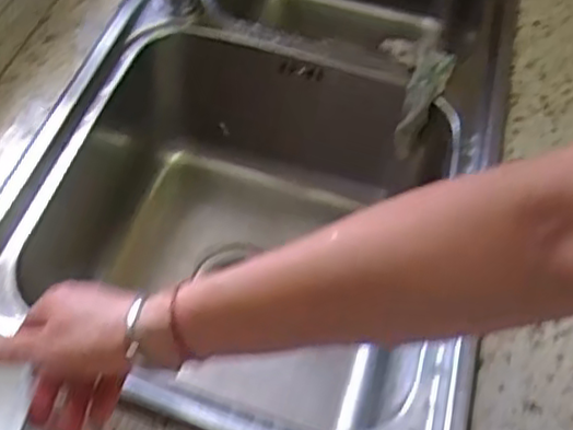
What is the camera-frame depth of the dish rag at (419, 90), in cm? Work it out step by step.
Edges: (388, 37), (406, 157)
True span across the line of sight ≈ 12.3 cm
Apparent span = √((406 - 388)² + (157 - 37)²) = 121 px
Focal length ≈ 730 px
Distance from the camera = focal length × true span / apparent span = 730 × 12.3 / 121 = 74.2 cm
